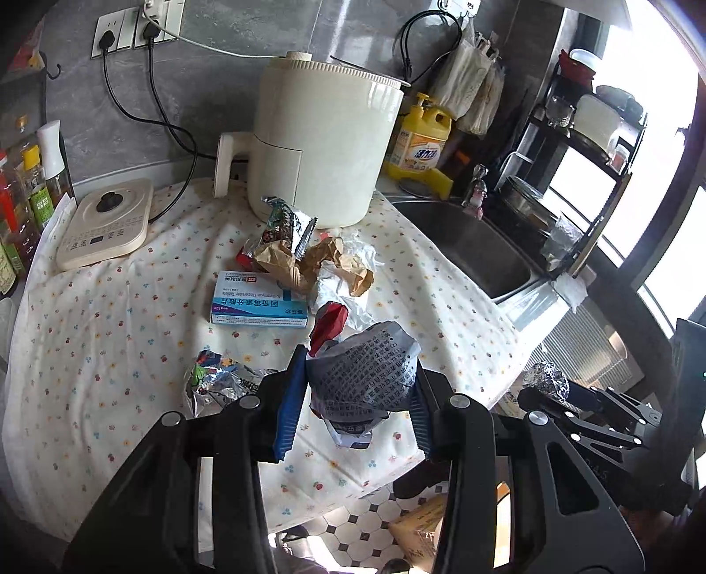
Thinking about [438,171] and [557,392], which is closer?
[557,392]

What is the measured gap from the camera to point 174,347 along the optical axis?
23.2cm

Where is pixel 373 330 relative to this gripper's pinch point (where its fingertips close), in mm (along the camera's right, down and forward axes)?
(9, -14, -16)

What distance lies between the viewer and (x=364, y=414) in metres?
0.10

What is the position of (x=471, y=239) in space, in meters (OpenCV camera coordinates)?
(0.328, -0.118, 0.693)

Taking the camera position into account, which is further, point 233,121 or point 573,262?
point 573,262

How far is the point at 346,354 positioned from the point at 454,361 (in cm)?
23.8

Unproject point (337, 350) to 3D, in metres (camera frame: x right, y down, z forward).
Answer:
(-0.006, 0.029, 0.112)

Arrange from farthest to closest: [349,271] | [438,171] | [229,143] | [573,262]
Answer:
[438,171], [573,262], [229,143], [349,271]

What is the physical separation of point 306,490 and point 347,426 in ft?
0.44

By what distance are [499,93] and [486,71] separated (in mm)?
89

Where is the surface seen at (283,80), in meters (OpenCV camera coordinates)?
(-0.085, -0.249, 0.259)

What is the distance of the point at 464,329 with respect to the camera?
1.124 ft

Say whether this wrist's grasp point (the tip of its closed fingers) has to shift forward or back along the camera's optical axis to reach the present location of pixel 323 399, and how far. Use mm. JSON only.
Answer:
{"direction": "back", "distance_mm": 24}

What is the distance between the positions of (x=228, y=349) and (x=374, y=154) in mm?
327

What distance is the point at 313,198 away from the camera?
0.38m

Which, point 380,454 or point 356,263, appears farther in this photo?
point 356,263

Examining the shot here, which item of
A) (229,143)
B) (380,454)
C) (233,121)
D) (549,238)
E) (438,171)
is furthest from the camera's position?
(438,171)

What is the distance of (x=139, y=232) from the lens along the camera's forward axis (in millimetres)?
293

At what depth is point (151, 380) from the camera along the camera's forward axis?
19.9cm

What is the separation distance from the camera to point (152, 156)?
38.9 centimetres

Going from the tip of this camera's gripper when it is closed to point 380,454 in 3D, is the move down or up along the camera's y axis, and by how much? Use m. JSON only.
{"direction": "down", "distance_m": 0.123}

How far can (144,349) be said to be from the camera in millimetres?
219

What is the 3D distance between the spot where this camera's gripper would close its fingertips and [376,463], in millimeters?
151

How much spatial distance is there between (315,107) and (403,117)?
15.64 inches

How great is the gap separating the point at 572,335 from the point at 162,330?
1076mm

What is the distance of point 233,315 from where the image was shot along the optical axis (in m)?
0.26
